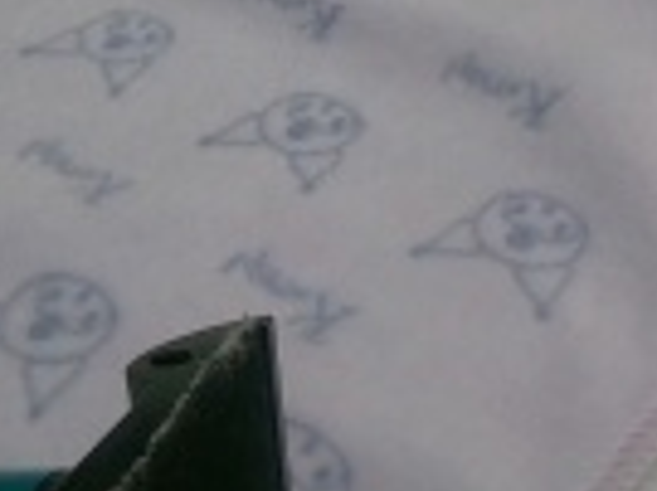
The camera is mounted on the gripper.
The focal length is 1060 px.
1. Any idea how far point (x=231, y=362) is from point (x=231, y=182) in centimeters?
11.3
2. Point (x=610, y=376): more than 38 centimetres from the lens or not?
No.
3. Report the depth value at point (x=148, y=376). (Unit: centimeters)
9.3
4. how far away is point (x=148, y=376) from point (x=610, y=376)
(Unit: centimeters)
8.9
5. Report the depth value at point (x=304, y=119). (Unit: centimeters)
21.6
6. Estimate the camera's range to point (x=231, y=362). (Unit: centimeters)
9.5
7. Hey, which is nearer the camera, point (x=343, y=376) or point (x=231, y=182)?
point (x=343, y=376)
